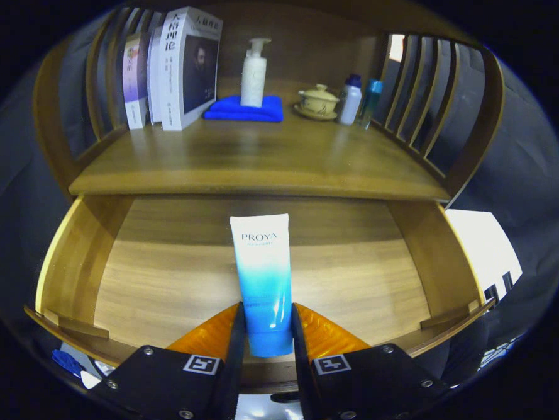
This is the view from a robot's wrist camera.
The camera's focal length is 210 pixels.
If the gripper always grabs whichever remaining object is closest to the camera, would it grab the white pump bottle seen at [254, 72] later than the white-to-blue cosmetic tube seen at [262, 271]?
yes

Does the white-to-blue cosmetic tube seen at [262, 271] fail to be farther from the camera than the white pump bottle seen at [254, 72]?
yes

